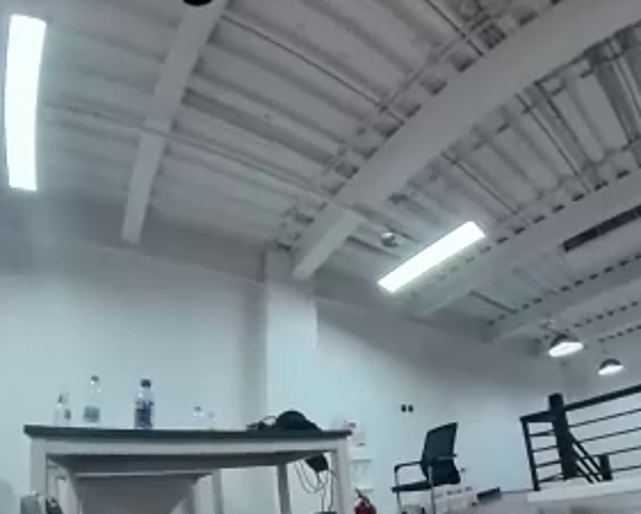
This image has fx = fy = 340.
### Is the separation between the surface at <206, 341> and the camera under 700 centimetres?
Yep

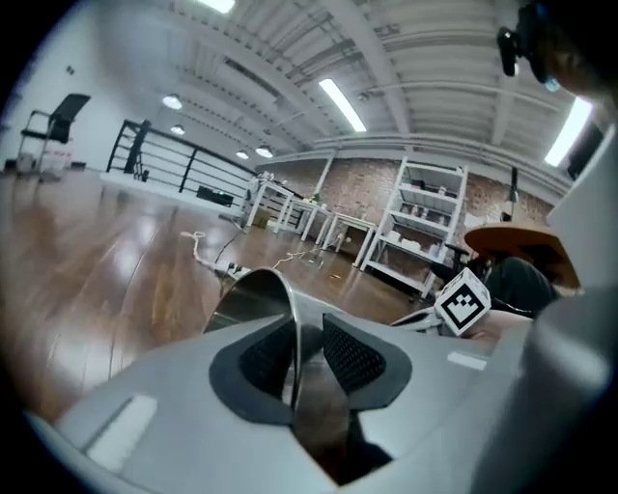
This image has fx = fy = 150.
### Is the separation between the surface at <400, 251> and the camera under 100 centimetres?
Nope

